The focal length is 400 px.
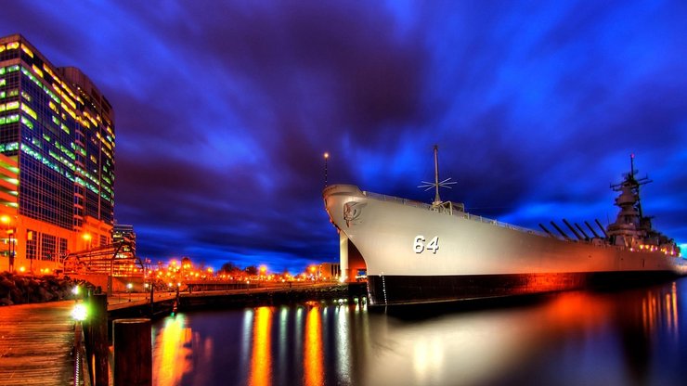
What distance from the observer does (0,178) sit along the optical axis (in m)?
53.5

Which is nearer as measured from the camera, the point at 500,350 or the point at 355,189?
the point at 500,350

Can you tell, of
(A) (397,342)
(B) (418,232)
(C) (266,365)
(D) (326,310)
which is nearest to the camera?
(C) (266,365)

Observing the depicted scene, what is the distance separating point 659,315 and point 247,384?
2524 centimetres

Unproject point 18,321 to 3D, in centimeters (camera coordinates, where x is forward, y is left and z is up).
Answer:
(1302, 1064, -420)

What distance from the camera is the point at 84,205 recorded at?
79188 millimetres

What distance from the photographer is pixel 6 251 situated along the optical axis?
52094 millimetres

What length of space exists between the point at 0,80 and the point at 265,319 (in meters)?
65.6

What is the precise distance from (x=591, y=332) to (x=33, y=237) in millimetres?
68572

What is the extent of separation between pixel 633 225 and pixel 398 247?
3989cm

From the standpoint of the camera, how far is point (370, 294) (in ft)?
86.7

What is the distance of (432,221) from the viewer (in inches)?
976

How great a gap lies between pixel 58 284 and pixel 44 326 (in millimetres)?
22444

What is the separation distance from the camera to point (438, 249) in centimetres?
2508

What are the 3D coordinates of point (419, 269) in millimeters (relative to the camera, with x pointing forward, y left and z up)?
(25078, -4763, -4821)

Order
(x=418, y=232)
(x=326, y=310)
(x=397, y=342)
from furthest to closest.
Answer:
(x=326, y=310)
(x=418, y=232)
(x=397, y=342)

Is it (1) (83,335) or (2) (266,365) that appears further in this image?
(2) (266,365)

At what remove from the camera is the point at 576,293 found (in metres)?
37.1

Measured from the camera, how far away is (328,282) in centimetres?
5478

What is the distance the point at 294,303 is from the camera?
36875 mm

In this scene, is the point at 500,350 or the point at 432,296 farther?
the point at 432,296

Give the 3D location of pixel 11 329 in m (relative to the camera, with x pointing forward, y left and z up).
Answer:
(10.97, 9.14, -3.77)

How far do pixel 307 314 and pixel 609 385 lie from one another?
65.3 feet
